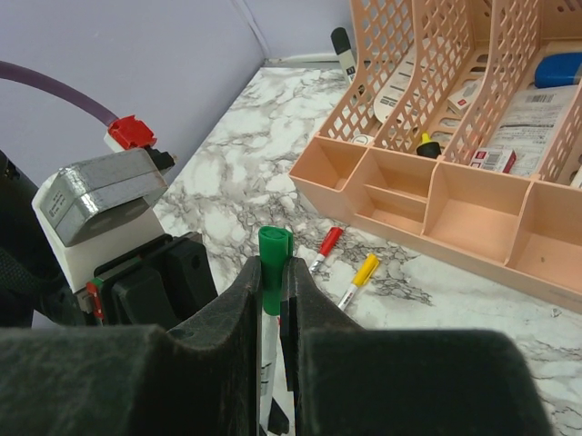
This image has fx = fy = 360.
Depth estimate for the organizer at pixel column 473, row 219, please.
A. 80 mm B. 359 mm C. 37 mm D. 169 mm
B
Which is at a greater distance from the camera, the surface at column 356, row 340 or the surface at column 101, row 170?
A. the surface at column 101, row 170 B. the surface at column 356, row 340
A
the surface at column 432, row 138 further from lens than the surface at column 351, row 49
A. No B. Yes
A
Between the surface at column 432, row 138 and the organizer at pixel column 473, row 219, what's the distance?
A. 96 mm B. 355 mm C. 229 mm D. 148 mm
D
